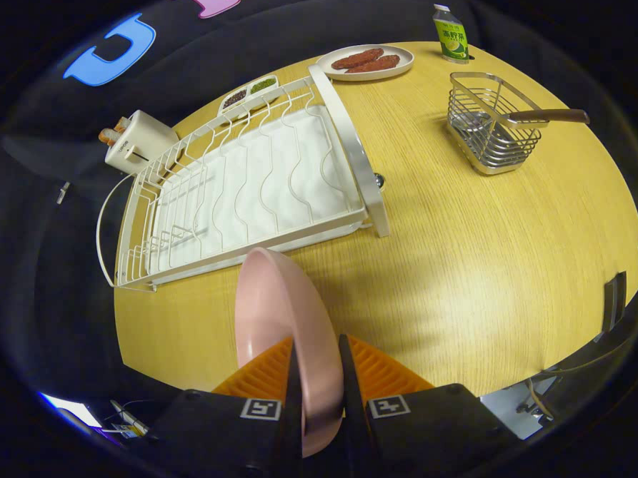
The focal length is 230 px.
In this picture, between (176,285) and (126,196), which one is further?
(126,196)

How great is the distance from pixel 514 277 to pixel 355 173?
0.612 ft

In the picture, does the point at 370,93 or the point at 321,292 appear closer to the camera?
the point at 321,292

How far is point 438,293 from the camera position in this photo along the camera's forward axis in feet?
0.617

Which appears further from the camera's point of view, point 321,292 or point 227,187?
point 227,187

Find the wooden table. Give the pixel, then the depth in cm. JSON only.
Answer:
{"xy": [499, 265], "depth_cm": 17.2}

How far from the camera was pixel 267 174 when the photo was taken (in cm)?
30.0

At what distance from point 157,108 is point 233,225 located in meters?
0.626

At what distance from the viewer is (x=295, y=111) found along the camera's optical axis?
12.63 inches

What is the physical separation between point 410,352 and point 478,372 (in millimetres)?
78

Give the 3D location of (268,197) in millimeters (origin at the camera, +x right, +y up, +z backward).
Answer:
(-64, 60, -285)

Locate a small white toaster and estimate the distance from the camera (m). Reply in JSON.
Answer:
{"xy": [137, 146], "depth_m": 0.321}

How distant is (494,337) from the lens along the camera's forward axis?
15.1 centimetres

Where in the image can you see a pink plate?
(279, 315)

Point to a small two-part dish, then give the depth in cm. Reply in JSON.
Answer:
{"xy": [248, 93], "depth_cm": 42.0}

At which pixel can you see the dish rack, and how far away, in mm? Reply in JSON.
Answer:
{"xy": [242, 194], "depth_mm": 303}

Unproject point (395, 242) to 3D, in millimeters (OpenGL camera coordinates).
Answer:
(74, -4, -219)

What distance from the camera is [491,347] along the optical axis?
149mm

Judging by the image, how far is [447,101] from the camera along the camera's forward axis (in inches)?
9.89

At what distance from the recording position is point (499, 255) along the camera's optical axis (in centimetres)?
17.4

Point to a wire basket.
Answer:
[489,133]

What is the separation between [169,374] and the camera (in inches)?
10.16

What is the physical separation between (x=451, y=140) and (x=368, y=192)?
0.650 ft
